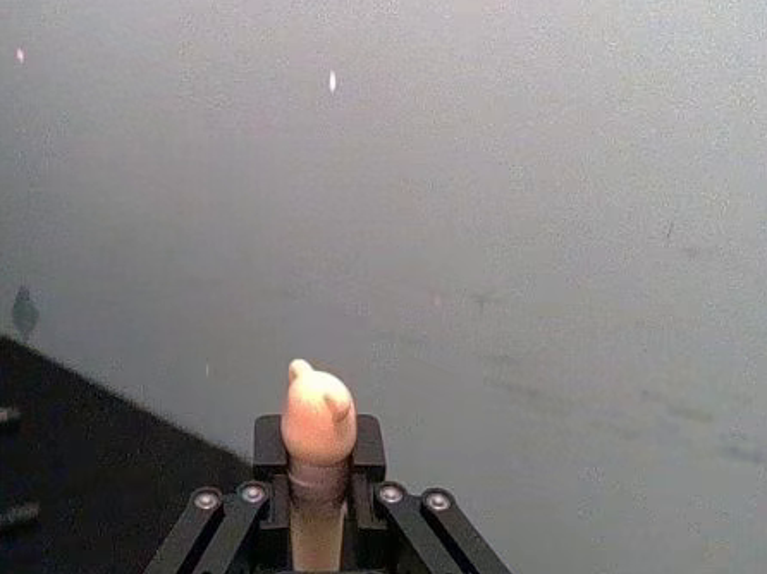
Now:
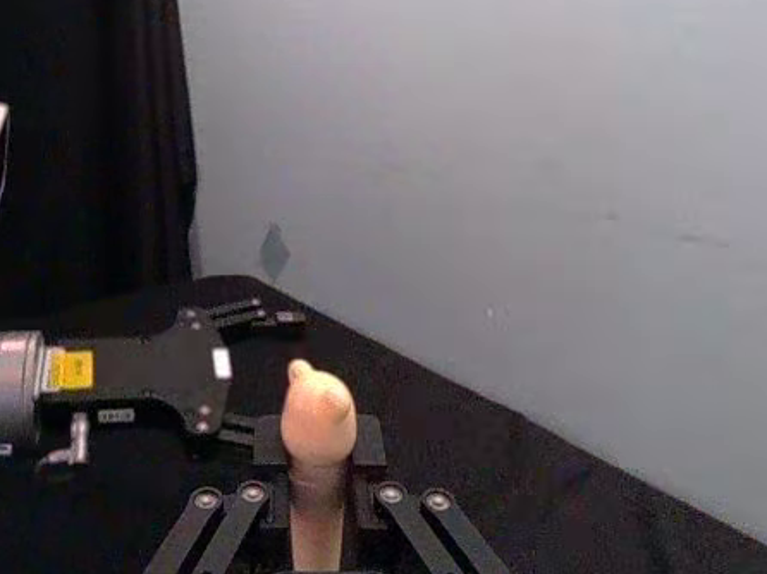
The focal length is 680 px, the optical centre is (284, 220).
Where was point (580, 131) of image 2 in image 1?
[260, 226]
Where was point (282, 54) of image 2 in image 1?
[20, 129]
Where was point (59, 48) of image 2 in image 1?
out of view
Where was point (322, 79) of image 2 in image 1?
[58, 158]
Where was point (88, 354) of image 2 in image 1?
out of view
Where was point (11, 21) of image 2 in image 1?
out of view
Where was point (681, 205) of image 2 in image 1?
[330, 289]
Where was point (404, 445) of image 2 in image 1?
[131, 499]
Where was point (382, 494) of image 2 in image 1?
on the gripper
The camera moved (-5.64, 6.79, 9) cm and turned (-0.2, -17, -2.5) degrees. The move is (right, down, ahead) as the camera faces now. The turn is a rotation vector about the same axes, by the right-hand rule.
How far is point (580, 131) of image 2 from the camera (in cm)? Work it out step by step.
Same point in image 1: (260, 226)
Lens distortion: small
With the camera's turn undone = (260, 226) rotated by (0.2, 17, 2.5) degrees = (466, 227)
Disparity in x = 466 - 580 = -114 px
Pixels from centre = 466 - 284 = 182 px
Depth = (focal length · move right - pixels from centre · move ahead) / disparity = (680 · (-5.64) - 182 · 9) / (-114) = (-3835.2 - 1638) / (-114) = -5473.2 / (-114) = 48.0 cm
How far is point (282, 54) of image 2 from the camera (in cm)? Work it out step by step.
Same point in image 1: (20, 129)
Lens distortion: small
With the camera's turn undone = (20, 129) rotated by (0.2, 17, 2.5) degrees = (238, 126)
Disparity in y = 126 - 54 = 72 px
Pixels from centre = 126 - 220 = -94 px
Depth = (focal length · move down - pixels from centre · move ahead) / disparity = (680 · 6.79 - (-94) · 9) / 72 = (4617.2 - (-846)) / 72 = 5463.2 / 72 = 75.9 cm
